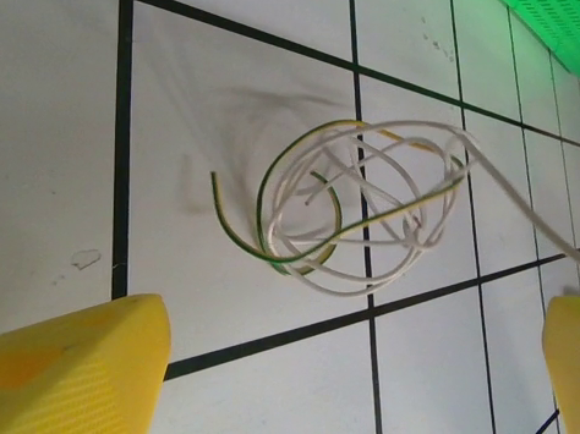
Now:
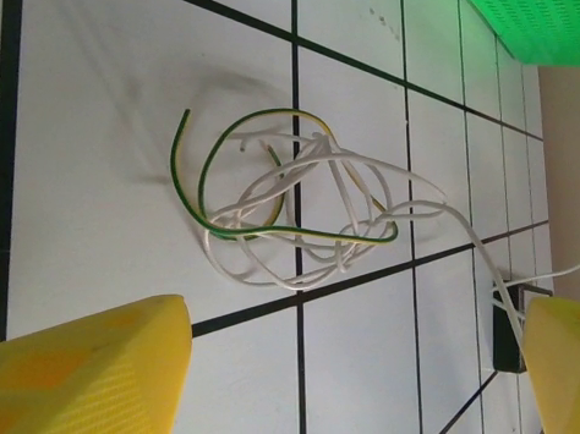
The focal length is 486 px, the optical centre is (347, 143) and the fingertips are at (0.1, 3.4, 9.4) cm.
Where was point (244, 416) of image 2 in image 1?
[323, 425]
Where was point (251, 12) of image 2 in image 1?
[316, 46]
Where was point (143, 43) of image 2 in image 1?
[227, 81]
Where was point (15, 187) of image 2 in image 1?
[130, 209]
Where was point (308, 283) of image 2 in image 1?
[379, 284]
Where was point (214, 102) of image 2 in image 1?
[287, 130]
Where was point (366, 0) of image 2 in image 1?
[419, 27]
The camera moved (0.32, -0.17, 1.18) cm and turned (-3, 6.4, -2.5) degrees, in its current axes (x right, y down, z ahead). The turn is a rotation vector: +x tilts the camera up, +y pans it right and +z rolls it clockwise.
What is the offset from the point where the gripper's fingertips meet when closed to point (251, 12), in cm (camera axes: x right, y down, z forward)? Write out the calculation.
Same point in image 1: (316, 46)
Lens distortion: small
Without the rotation = (316, 46) rotated by (3, -6.4, 2.5) degrees = (265, 15)
Parallax in x = 265 - 251 = 14 px
Pixels from centre = 265 - 347 = -82 px
Depth = (focal length * move right - pixels from centre * move ahead) / parallax = (486 * 0.32 - (-82) * 1.18) / 14 = (155.52 - (-96.76)) / 14 = 252.28 / 14 = 18.0 cm
Right of the camera = (x - centre x) * depth / focal length = (251 - 347) * 18.0 / 486 = -3.6 cm
Down from the camera = (y - centre y) * depth / focal length = (12 - 143) * 18.0 / 486 = -4.9 cm
Offset = (right, down, depth) - fingertips = (-3.6, -4.9, 18.0) - (0.1, 3.4, 9.4) = (-3.7, -8.3, 8.6) cm
Would closing now pinch that exact spot? no
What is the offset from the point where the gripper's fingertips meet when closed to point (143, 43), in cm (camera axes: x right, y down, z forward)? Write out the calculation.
Same point in image 1: (227, 81)
Lens distortion: small
Without the rotation = (227, 81) rotated by (3, -6.4, 2.5) degrees = (170, 46)
Parallax in x = 170 - 143 = 27 px
Pixels from centre = 170 - 347 = -177 px
Depth = (focal length * move right - pixels from centre * move ahead) / parallax = (486 * 0.32 - (-177) * 1.18) / 27 = (155.52 - (-208.86)) / 27 = 364.38 / 27 = 13.5 cm
Right of the camera = (x - centre x) * depth / focal length = (143 - 347) * 13.5 / 486 = -5.7 cm
Down from the camera = (y - centre y) * depth / focal length = (43 - 143) * 13.5 / 486 = -2.8 cm
Offset = (right, down, depth) - fingertips = (-5.7, -2.8, 13.5) - (0.1, 3.4, 9.4) = (-5.8, -6.2, 4.1) cm
Would closing now pinch that exact spot? no
